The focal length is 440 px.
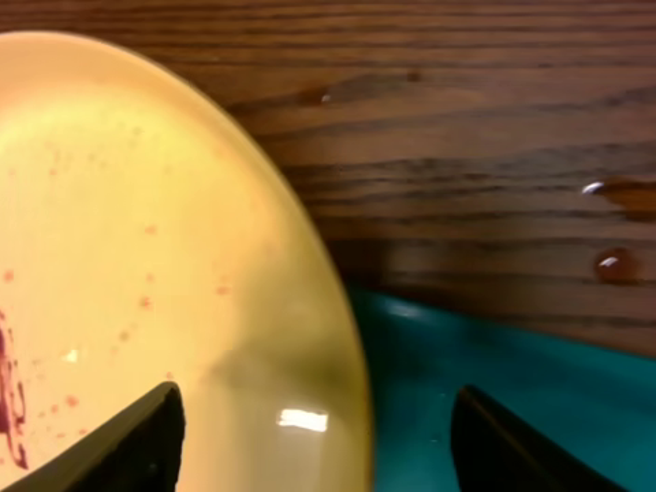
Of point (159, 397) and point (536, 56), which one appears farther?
point (536, 56)

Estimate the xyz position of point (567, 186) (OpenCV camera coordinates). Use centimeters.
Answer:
(6.2, -1.5, 11.5)

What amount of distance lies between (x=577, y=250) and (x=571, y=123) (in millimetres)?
33

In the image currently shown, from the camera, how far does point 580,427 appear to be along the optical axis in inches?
4.33

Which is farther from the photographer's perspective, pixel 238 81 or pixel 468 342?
pixel 238 81

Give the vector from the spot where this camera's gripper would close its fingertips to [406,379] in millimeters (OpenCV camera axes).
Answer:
(24, 2, 26)

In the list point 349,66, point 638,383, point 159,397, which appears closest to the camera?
point 159,397

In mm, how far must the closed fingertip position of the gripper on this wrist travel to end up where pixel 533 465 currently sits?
46

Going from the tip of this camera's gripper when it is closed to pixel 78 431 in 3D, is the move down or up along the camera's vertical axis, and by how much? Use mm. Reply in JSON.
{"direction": "down", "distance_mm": 23}

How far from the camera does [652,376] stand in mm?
106

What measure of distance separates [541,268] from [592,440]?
0.142ft

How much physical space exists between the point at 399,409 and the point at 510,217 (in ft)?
0.20

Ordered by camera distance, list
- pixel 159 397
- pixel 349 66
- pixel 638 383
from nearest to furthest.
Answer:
pixel 159 397 < pixel 638 383 < pixel 349 66

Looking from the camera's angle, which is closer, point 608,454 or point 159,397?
point 159,397

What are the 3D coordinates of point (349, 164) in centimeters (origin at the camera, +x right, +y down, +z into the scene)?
(0.6, -2.4, 13.1)

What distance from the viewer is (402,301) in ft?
0.41

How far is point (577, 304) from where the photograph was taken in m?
0.11

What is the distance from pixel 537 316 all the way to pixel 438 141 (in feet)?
0.18

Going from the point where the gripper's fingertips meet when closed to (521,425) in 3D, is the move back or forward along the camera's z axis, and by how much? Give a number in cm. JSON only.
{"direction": "back", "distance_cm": 2.2}

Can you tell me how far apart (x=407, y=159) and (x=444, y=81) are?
0.02 metres

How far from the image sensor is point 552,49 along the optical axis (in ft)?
0.38

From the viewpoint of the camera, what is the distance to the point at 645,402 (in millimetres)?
106

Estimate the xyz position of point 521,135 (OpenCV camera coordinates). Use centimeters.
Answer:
(5.1, -2.9, 11.8)

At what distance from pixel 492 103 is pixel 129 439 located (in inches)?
4.52

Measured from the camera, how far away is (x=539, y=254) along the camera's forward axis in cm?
11.7

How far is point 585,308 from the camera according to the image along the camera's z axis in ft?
0.37

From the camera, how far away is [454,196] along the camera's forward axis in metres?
0.12
